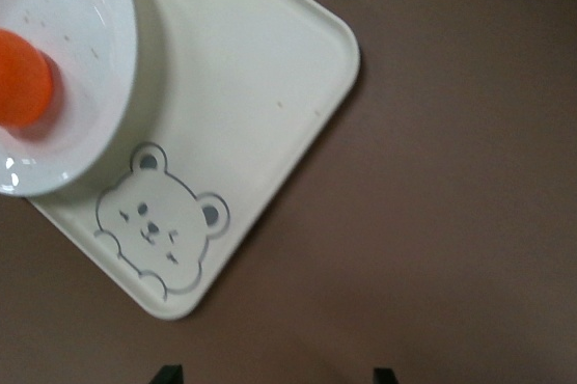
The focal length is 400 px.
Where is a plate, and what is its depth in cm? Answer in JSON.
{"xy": [81, 25], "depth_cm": 32.8}
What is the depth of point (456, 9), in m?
0.263
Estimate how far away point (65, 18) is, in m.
0.332
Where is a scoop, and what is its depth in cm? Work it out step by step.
Location: (11, 77)
Edge pixels: (12, 32), (12, 126)
Apparent size = 126 - 32 = 94 px
Actual size ≈ 7.1 cm
Distance from the camera = focal length * actual size / apparent size = 400 * 7.1 / 94 = 30.2 cm
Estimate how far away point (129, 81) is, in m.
0.312
